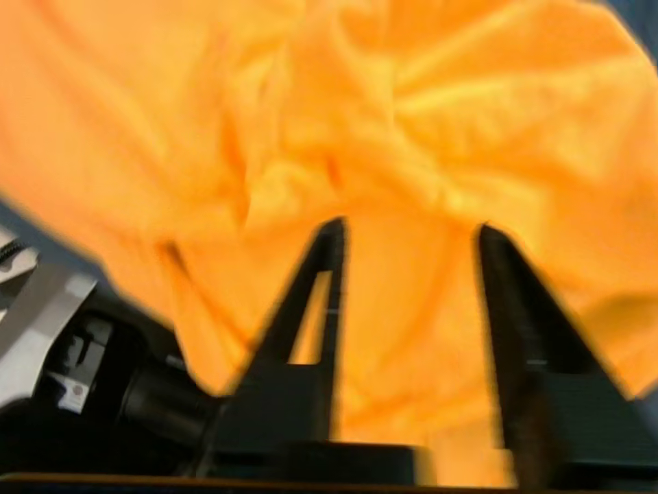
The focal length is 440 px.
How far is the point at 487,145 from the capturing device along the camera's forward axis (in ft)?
0.57

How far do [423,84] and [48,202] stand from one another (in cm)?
19.1

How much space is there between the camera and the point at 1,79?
0.733 feet

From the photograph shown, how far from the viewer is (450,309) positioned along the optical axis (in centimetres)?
18.1

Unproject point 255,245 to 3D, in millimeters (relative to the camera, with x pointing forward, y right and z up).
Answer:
(221, -35, 0)

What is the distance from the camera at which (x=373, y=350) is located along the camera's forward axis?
195mm

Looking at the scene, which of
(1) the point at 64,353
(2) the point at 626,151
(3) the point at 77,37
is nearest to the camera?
(2) the point at 626,151

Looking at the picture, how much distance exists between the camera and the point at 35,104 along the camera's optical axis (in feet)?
0.74

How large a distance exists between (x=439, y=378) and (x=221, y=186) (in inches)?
5.38

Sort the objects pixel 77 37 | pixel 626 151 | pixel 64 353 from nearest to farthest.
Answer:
pixel 626 151
pixel 77 37
pixel 64 353

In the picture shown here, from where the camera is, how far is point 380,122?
6.91 inches

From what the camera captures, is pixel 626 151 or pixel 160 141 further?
pixel 160 141

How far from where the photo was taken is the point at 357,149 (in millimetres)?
178

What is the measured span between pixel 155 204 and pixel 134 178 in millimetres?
17

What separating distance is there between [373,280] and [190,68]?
13.3 centimetres

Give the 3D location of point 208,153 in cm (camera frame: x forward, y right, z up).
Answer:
(22.2, -5.8, 4.5)

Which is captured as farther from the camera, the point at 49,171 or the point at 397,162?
the point at 49,171

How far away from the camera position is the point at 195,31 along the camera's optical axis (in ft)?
0.70

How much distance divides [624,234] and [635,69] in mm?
65

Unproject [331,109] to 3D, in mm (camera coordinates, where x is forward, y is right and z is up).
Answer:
(182, 1, 56)

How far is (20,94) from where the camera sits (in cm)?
22.5

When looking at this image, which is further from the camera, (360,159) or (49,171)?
(49,171)

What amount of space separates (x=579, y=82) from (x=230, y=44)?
0.15 metres
